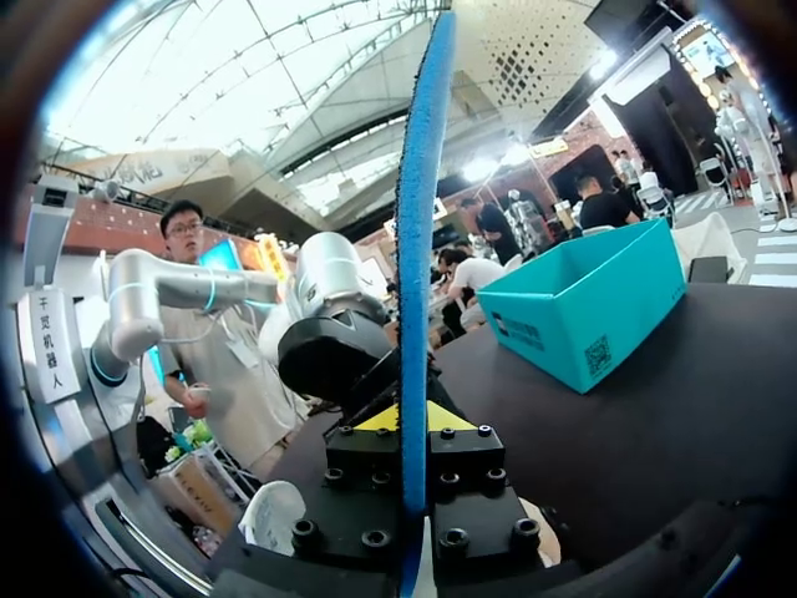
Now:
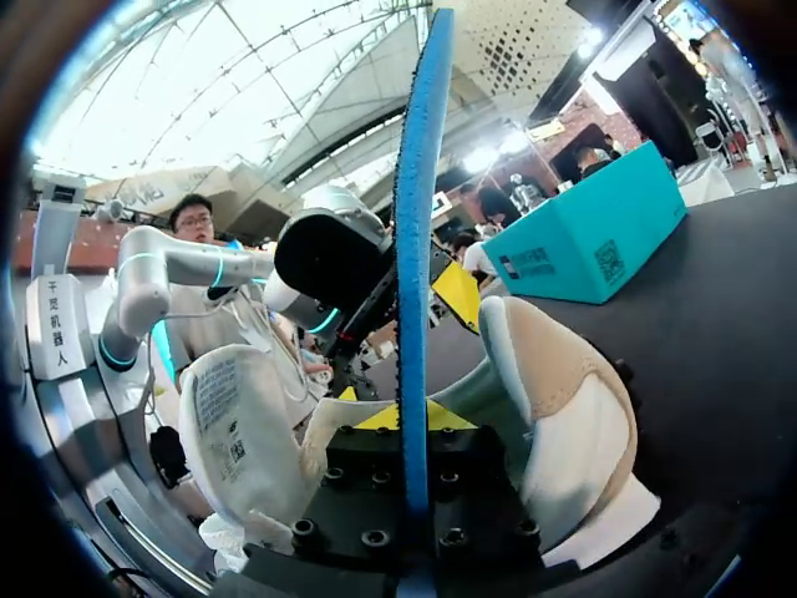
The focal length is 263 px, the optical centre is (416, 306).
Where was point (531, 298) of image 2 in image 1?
[516, 357]
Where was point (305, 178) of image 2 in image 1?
[304, 170]
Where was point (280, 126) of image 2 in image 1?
[285, 115]
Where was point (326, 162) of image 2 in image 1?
[326, 156]
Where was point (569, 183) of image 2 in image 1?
[566, 205]
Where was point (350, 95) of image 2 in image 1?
[358, 91]
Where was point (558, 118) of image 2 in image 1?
[562, 137]
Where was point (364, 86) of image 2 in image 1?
[373, 84]
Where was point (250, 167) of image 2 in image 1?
[251, 154]
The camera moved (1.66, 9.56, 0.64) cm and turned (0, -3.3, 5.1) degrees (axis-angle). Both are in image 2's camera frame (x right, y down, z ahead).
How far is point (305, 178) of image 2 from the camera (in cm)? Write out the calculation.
In image 1: (304, 170)
Lens distortion: too large to triangulate
Estimated depth ≈ 529.8 cm
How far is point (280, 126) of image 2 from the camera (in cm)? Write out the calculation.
In image 1: (285, 115)
Lens distortion: too large to triangulate
Estimated depth ≈ 365.7 cm
